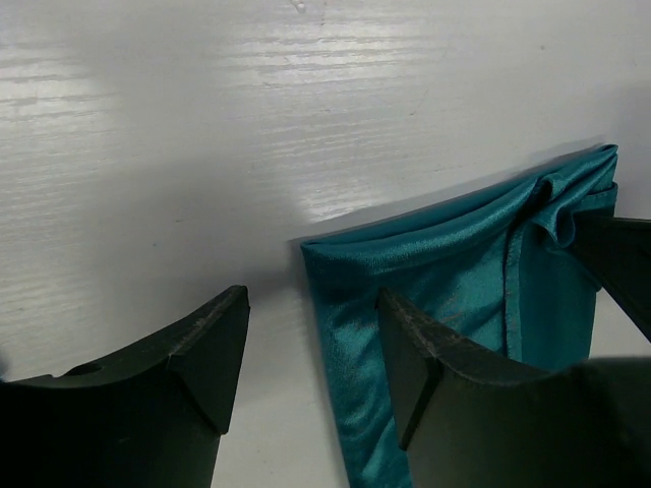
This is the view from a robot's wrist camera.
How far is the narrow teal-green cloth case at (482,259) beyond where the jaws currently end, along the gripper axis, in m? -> Roughly 0.038 m.
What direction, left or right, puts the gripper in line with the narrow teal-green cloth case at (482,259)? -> That's right.
